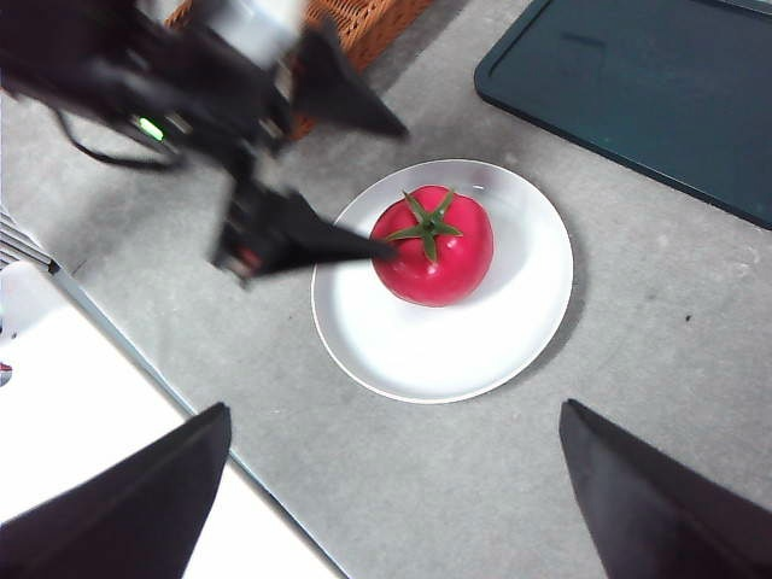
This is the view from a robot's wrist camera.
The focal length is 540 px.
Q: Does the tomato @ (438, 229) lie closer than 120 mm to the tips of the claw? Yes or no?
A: no
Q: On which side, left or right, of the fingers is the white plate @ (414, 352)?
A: right
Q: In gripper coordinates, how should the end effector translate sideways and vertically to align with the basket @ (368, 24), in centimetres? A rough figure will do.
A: left 2 cm, up 11 cm
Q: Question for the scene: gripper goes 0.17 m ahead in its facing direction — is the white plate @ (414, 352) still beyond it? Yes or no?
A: yes
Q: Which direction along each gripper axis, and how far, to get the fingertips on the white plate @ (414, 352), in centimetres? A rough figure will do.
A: right 1 cm, down 11 cm, forward 23 cm
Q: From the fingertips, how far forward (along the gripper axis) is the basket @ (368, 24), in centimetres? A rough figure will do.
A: around 37 cm
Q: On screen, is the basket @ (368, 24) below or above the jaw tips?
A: above
